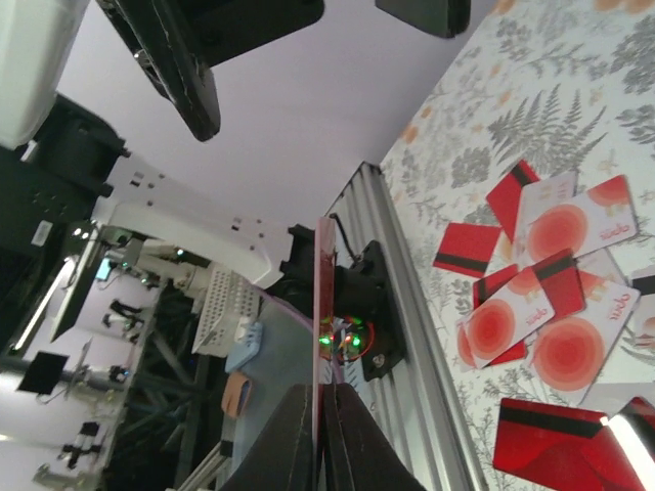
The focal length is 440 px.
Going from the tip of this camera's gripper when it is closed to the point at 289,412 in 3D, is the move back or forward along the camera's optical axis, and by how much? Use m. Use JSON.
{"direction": "back", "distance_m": 0.019}

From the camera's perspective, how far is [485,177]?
472 millimetres

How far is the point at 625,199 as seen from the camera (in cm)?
31.8

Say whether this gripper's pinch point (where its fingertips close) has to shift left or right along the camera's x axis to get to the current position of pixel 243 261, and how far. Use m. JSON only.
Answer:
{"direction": "left", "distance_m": 0.090}

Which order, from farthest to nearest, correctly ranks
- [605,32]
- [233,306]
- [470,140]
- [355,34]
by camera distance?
1. [233,306]
2. [355,34]
3. [470,140]
4. [605,32]

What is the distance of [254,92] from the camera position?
69.2cm

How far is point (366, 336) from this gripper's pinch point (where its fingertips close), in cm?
44.6

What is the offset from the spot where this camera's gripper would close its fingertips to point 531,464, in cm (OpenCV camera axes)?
(14.3, 11.9, 21.2)

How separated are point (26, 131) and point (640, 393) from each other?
0.470 metres

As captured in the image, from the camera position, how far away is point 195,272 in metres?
1.406

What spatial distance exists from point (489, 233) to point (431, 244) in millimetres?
89

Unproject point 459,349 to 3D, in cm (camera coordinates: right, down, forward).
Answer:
(12.3, 9.7, 41.2)

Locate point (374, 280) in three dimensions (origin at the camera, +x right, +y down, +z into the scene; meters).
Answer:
(0.058, 0.044, 0.550)

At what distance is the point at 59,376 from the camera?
3307 mm

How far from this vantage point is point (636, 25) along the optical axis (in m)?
0.371

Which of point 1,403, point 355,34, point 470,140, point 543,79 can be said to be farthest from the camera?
point 1,403

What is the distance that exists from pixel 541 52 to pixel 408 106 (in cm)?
27.9

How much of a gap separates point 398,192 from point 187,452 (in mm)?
3261

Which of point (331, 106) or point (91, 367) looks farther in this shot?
point (91, 367)

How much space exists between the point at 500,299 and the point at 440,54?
44.9cm

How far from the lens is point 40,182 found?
36.7cm

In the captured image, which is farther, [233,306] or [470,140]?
[233,306]

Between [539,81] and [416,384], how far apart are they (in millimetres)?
332

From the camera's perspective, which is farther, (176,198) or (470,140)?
(470,140)

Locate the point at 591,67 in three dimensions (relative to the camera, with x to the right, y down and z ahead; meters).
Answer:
(0.236, -0.160, 0.397)

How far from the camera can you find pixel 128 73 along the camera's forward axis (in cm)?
65.1

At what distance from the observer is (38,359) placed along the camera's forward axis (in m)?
3.260
